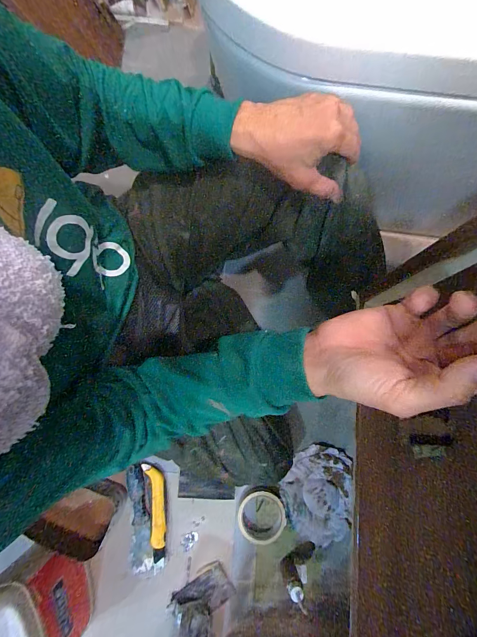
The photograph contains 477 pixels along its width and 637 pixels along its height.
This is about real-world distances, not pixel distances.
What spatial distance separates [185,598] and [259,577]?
15.0 centimetres

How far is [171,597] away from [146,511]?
176 millimetres

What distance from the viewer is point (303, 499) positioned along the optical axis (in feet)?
2.023

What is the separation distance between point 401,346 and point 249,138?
25.7 centimetres

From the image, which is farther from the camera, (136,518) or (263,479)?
(136,518)

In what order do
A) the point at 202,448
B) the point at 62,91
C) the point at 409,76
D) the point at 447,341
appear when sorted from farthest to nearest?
the point at 202,448, the point at 409,76, the point at 62,91, the point at 447,341

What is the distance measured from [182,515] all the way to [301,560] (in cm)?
26.3

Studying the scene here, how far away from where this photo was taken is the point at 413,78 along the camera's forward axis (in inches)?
12.75

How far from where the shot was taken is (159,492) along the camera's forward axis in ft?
2.013

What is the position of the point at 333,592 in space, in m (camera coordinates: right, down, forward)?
(0.176, 0.506, 0.546)

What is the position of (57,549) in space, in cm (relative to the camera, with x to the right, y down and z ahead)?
(-32.9, 42.0, 53.7)

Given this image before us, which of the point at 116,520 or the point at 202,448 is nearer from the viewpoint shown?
the point at 202,448

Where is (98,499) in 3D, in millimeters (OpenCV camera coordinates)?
(-280, 361, 592)

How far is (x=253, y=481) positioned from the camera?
54.0cm

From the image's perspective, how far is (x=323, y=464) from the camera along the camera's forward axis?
2.080 ft

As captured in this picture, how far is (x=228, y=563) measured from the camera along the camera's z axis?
1.995ft

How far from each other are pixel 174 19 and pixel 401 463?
4.281ft

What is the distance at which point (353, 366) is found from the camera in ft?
0.707

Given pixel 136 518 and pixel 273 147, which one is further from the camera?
pixel 136 518

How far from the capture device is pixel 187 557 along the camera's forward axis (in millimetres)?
610

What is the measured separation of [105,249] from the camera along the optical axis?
414 mm

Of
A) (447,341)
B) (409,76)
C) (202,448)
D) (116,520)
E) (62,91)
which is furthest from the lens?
(116,520)

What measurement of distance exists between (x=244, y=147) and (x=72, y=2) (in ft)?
2.694
